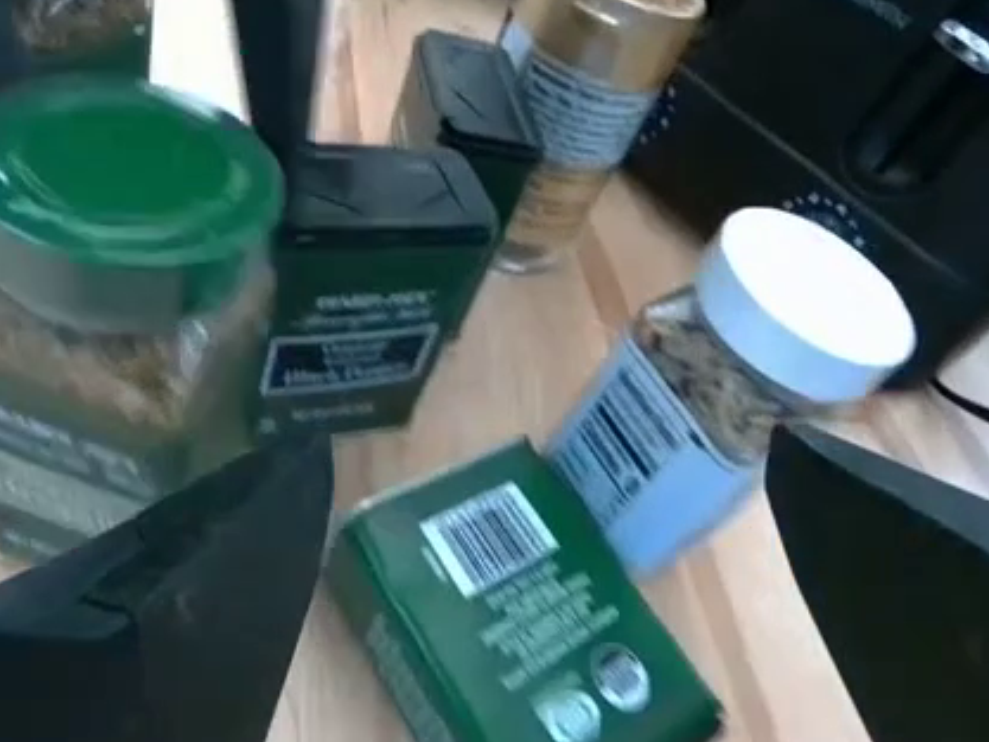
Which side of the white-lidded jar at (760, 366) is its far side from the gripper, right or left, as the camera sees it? right
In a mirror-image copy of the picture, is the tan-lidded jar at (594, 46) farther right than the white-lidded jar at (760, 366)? yes
